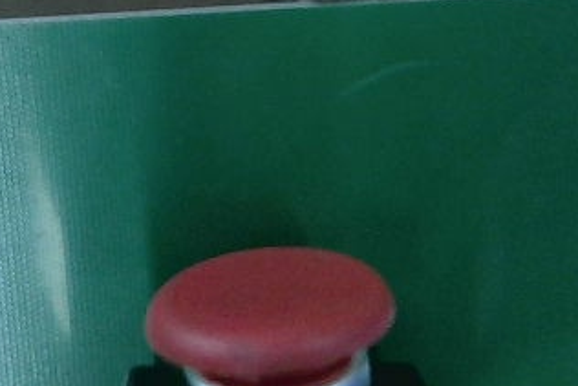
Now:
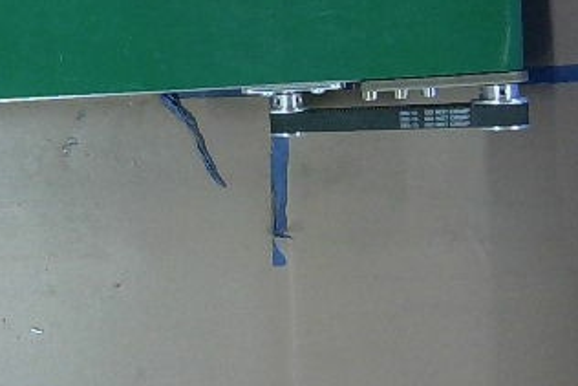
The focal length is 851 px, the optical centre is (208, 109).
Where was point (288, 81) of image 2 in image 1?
out of view
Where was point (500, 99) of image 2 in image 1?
out of view
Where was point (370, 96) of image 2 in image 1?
out of view
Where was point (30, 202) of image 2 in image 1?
out of view
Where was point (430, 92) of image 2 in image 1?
out of view
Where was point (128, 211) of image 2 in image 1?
out of view
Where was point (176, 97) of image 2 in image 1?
out of view
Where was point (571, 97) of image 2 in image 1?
out of view
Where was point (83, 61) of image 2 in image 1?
out of view
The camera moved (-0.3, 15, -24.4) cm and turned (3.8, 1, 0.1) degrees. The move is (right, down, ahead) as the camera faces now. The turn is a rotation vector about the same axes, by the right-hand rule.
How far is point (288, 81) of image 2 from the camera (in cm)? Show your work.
Same point in image 1: out of view, so can't triangulate
Depth by eye: about 40.3 cm
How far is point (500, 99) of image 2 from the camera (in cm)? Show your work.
Same point in image 1: out of view, so can't triangulate
Depth by eye: about 40.3 cm
